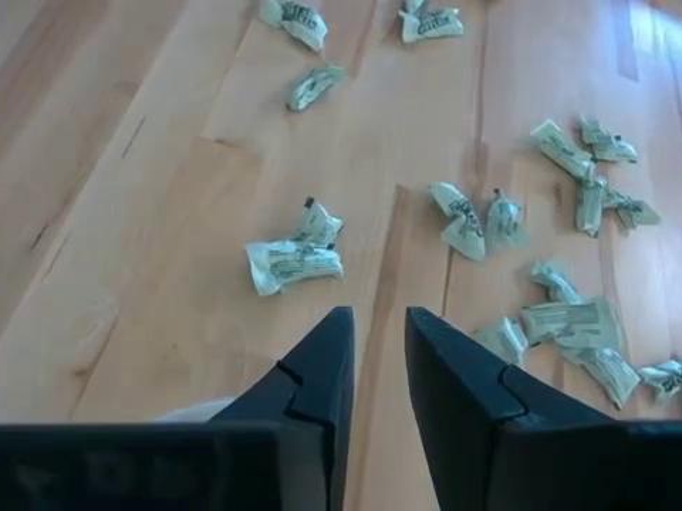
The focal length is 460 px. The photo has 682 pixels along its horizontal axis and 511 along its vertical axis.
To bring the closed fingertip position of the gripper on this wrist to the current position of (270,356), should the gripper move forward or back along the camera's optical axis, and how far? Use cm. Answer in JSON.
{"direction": "forward", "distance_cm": 13.9}

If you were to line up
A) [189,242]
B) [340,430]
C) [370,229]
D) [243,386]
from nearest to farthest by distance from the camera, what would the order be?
[340,430] < [243,386] < [189,242] < [370,229]

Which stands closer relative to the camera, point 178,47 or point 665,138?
point 178,47

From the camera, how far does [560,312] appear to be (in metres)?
0.293

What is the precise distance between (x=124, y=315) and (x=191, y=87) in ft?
0.512

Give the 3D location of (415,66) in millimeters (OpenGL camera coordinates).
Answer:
(59, 151, -365)

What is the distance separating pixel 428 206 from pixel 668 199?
0.226 metres

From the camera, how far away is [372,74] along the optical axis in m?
0.349

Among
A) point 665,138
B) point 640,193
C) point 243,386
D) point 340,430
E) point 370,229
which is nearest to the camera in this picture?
point 340,430

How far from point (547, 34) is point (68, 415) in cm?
47.8

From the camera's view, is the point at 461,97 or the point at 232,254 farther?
the point at 461,97

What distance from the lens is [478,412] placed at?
6.8 centimetres

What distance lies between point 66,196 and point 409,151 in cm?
21.8

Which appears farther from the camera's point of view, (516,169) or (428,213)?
(516,169)

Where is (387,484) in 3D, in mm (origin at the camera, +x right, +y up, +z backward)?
(24, -118, -238)

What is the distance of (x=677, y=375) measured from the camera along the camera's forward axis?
0.301m

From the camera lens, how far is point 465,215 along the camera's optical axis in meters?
0.299

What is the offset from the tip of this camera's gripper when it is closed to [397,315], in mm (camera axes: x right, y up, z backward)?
(22, -18, -168)

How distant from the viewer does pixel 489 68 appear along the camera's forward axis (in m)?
0.387

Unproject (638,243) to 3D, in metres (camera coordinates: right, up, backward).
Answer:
(0.230, 0.009, -0.352)

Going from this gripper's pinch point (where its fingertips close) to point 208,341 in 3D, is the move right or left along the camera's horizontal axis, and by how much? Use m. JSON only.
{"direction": "left", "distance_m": 0.081}

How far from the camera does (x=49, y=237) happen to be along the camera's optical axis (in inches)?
9.54

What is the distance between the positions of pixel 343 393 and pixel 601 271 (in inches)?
12.70

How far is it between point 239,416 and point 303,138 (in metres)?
0.268

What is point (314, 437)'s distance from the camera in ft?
0.158

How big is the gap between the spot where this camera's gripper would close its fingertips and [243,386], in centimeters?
15.2

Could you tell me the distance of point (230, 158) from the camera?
0.289 m
